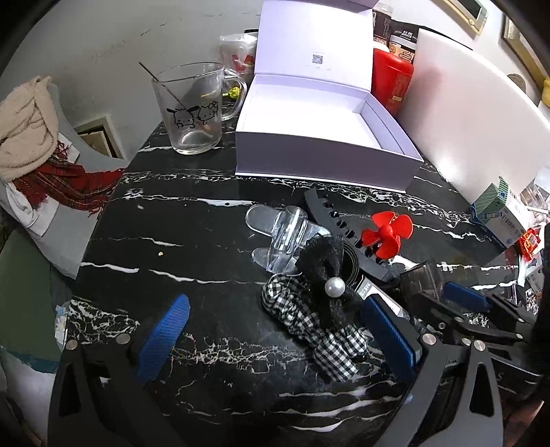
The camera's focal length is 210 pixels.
1. How far does the camera sit from the surface at (x=436, y=124)?
approx. 263 millimeters
2. What's the 3D distance the surface at (x=436, y=124) to the surface at (x=223, y=142)?
approx. 376 millimeters
3. Estimate how far from the lens the surface at (x=217, y=400) is.
approx. 117 millimeters
4. For my depth test, please say which of the surface at (x=223, y=142) and the surface at (x=293, y=94) is the farther object.
the surface at (x=293, y=94)
5. For the surface at (x=327, y=140) and the surface at (x=183, y=355), whose distance to the camera is larger?
the surface at (x=327, y=140)
6. Guess how far the surface at (x=319, y=287) is from the lens.
approx. 122 millimeters
7. need distance the surface at (x=319, y=287) to the surface at (x=183, y=355)
approx. 117 millimeters
